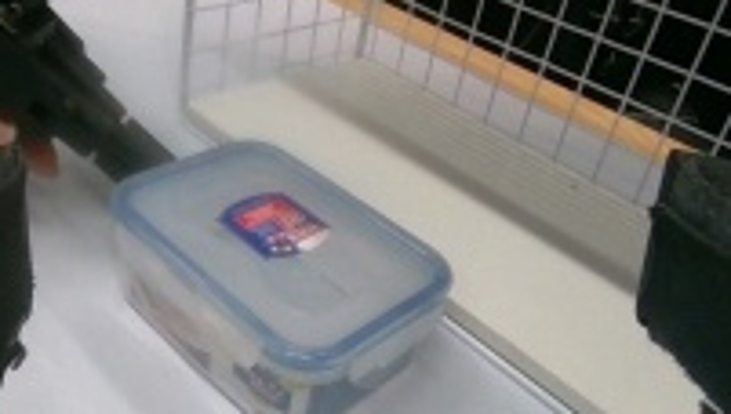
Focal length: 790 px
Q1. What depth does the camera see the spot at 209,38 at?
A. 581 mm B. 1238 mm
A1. A

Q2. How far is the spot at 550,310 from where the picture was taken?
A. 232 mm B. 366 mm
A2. B

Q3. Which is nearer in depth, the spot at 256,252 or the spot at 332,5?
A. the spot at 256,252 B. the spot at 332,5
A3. A

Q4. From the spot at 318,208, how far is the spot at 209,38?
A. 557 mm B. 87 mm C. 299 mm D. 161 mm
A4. C

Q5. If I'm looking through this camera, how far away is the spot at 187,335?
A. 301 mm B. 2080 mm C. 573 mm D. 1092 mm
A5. A

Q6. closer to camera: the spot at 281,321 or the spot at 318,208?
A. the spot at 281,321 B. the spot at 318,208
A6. A

